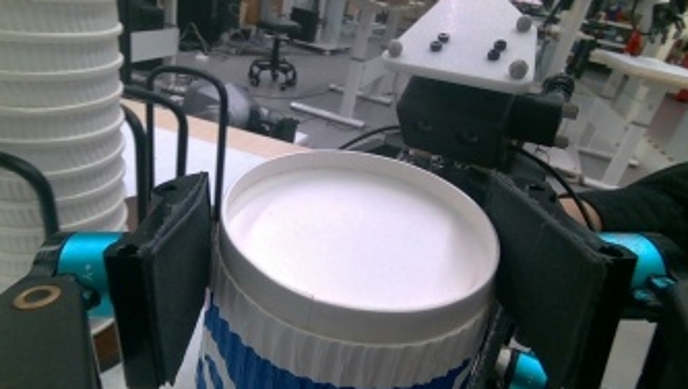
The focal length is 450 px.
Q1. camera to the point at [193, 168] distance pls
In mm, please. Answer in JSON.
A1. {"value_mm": 480}

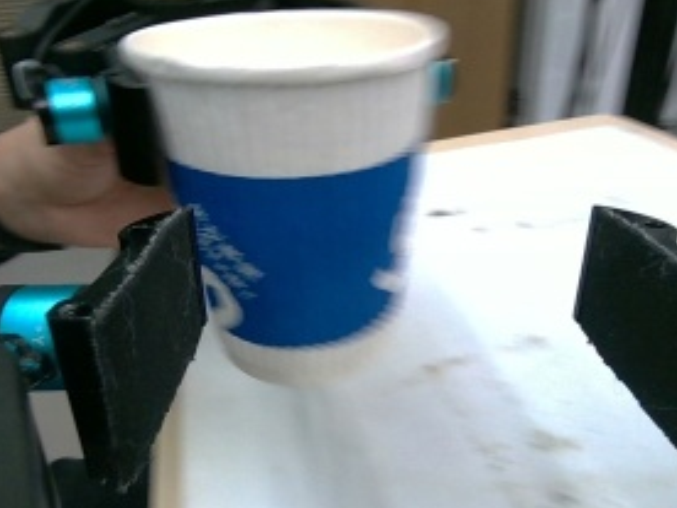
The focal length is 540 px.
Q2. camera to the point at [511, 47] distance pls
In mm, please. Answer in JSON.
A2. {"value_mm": 2001}

